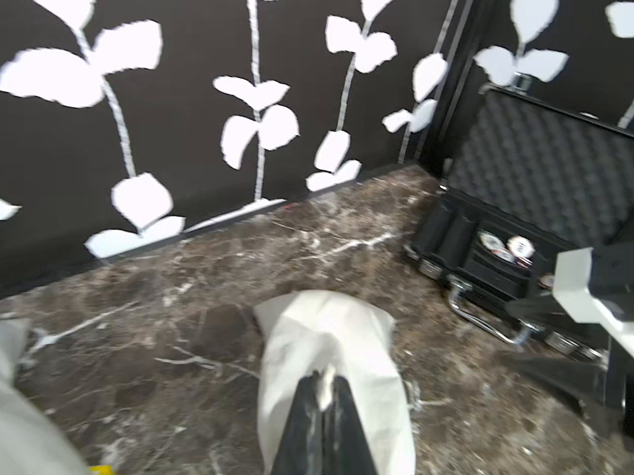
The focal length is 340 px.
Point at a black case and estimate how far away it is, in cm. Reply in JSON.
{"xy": [553, 176], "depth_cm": 61.2}
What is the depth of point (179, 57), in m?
0.444
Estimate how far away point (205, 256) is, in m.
0.542
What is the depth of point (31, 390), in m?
0.372
